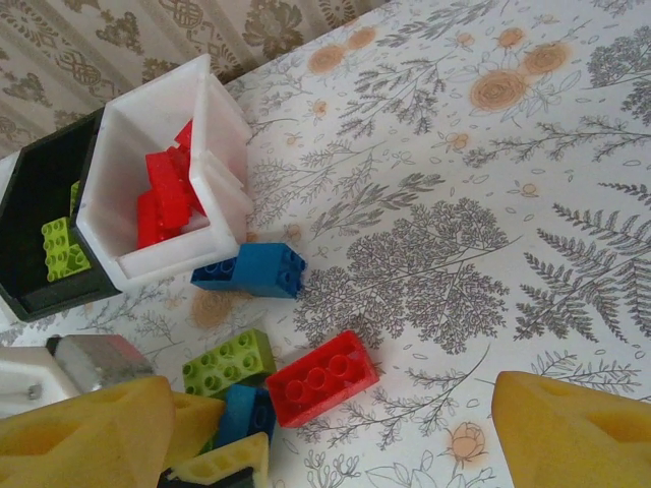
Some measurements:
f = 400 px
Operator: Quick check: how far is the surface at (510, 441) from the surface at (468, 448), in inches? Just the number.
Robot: 5.8
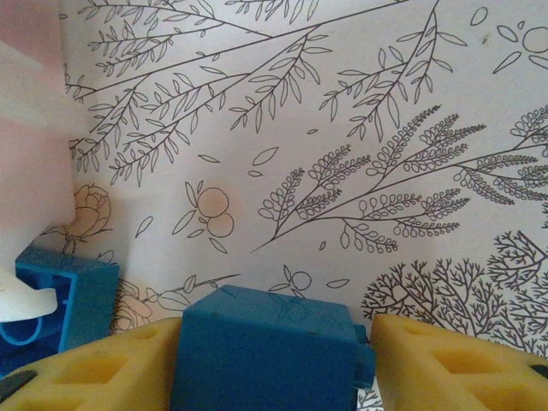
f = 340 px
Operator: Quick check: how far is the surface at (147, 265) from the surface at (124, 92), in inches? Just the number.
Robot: 2.3
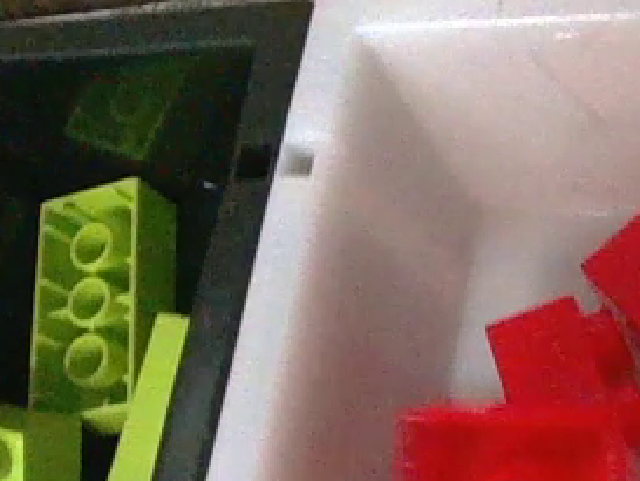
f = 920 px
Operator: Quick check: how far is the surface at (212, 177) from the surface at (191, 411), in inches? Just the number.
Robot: 4.1
